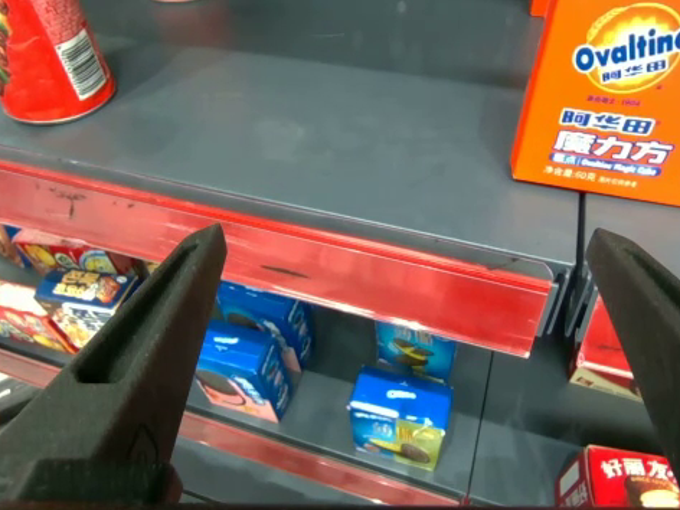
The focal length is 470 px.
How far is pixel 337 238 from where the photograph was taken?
0.228m

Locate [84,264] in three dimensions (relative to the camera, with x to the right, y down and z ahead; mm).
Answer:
(-368, 14, 710)

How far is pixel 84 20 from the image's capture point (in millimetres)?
297

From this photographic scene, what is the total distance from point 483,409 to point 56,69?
0.552 metres

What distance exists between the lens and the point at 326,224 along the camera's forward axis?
0.237 metres

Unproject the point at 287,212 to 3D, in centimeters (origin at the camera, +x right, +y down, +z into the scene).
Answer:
(-2.6, -2.2, 24.2)

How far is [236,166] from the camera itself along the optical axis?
0.267 metres

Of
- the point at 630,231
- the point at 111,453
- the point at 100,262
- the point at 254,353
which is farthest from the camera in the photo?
the point at 100,262

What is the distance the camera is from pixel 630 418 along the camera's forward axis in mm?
555

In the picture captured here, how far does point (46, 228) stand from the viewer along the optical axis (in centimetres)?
30.4

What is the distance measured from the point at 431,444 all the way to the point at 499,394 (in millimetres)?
164

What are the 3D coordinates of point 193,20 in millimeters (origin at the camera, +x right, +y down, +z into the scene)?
(-119, -192, 395)

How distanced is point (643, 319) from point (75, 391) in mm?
105

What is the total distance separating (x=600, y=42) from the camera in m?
0.173

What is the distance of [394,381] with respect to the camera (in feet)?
1.580

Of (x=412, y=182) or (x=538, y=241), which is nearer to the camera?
(x=538, y=241)

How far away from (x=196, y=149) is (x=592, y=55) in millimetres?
211

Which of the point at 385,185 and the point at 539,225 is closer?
the point at 539,225

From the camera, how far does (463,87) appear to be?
0.298 m

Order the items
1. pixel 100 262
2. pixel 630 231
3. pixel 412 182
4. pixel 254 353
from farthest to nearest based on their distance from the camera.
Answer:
pixel 100 262, pixel 254 353, pixel 412 182, pixel 630 231

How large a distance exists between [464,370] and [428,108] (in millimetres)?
431

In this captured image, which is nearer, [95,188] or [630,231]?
[630,231]

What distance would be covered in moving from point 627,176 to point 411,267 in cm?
11.0
